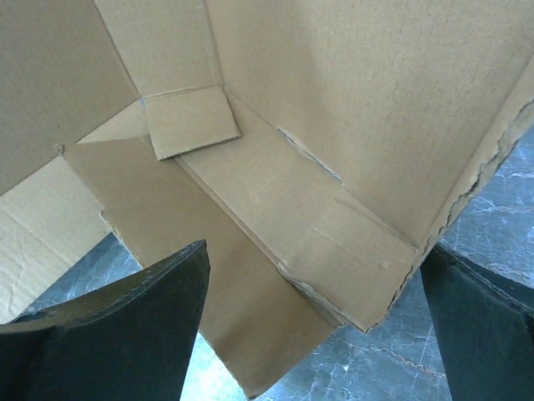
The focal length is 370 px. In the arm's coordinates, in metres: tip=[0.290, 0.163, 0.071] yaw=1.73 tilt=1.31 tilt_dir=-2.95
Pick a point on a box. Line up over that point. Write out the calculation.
Box: pixel (308, 185)
Going straight down, the gripper lands at: (318, 255)
Gap right in the picture: about -0.006 m
Gap up in the picture: about 0.039 m
Picture right, in the arm's axes = (cos(yaw), sin(yaw)) = (cos(1.73), sin(1.73)) = (-0.159, 0.987)
Picture up, in the arm's axes = (-sin(yaw), cos(yaw)) = (-0.987, -0.159)
Move = gap right * picture right + gap up * picture up = -0.006 * (-0.159, 0.987) + 0.039 * (-0.987, -0.159) = (-0.038, -0.012) m
New position = tip + move = (0.290, 0.163) + (-0.038, -0.012) = (0.252, 0.151) m
Length of the move = sqrt((-0.038)^2 + (-0.012)^2) = 0.040 m
Lined up before the move (within 0.02 m)? 0.040 >= 0.02, so no
